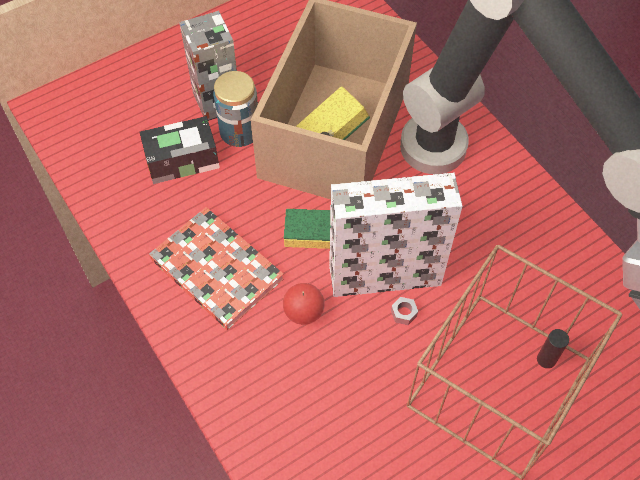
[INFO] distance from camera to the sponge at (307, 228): 148 centimetres
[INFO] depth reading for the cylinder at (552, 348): 132 centimetres
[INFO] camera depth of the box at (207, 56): 149 centimetres
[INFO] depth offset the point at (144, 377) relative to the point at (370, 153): 75 centimetres
